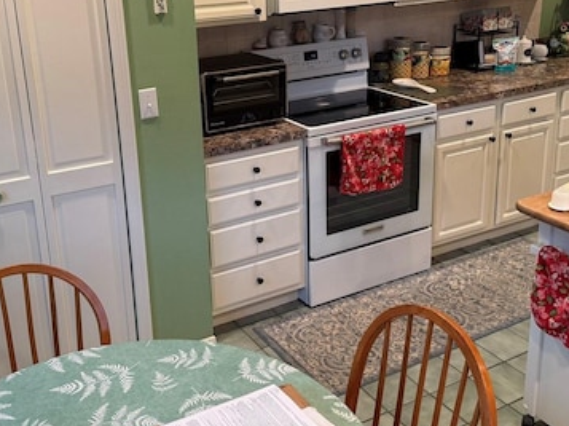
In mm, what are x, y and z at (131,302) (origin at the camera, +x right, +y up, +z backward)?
(-614, -355, -2779)

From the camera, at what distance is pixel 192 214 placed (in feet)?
9.16

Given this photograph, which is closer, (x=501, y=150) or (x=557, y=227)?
(x=557, y=227)

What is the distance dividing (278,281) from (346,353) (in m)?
0.47

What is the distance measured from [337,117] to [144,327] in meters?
1.31

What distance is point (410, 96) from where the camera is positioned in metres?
3.57

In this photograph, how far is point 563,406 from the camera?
245cm

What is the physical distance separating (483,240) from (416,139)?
3.24 ft

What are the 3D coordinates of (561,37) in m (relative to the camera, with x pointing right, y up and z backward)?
(1.80, 1.14, -4.44)

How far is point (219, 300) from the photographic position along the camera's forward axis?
3.17m

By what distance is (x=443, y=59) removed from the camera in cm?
403

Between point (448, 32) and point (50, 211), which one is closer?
point (50, 211)

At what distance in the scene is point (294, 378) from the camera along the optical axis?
1671mm

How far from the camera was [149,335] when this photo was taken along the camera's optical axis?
113 inches

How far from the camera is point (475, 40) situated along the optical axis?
4.12m

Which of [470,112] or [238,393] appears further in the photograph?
[470,112]

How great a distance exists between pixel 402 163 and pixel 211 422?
2.14 m

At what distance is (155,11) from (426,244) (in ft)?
6.45

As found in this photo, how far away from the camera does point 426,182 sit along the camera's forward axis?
3.53 m

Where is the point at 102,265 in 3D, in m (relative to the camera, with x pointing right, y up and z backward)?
(-0.70, -0.20, -2.67)

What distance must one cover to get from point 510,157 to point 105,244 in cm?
236

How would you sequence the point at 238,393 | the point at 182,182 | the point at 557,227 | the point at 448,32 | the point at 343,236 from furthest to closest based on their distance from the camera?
the point at 448,32, the point at 343,236, the point at 182,182, the point at 557,227, the point at 238,393

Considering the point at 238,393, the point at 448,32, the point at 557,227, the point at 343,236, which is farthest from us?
the point at 448,32
